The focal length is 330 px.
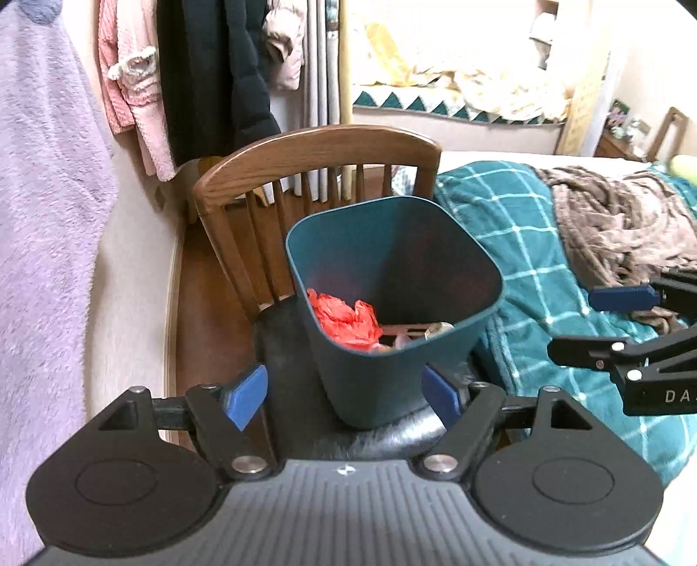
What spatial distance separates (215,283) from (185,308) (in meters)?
0.16

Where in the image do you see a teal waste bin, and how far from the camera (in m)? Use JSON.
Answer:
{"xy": [392, 261], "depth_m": 0.508}

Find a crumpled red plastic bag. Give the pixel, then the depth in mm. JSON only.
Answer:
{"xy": [344, 322], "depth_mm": 486}

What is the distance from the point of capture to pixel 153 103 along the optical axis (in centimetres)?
72.2

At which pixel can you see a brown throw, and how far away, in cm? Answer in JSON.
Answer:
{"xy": [619, 227], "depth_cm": 59.9}

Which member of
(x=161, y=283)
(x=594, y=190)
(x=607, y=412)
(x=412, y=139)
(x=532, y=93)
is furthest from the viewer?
(x=532, y=93)

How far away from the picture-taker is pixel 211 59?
0.60 meters

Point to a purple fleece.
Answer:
(39, 218)

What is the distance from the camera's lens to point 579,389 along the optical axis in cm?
40.4

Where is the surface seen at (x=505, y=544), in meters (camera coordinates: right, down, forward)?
(0.025, 0.040, 0.034)

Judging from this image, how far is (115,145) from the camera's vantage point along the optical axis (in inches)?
28.66

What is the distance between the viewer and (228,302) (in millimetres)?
1192

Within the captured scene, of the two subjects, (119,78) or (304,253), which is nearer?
(304,253)

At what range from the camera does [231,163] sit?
0.45 meters

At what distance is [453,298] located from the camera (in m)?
0.44

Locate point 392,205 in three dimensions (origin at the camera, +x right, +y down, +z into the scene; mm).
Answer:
(66, -116, 441)

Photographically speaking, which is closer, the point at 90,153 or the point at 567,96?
the point at 90,153

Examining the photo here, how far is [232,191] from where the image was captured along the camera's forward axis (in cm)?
47.3

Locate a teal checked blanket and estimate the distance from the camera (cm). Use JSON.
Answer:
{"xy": [523, 244], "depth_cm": 56.6}

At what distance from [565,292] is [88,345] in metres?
0.98

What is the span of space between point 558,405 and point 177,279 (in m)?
1.38

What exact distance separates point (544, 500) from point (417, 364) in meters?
0.29

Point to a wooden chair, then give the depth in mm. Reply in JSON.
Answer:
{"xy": [314, 144], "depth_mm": 502}
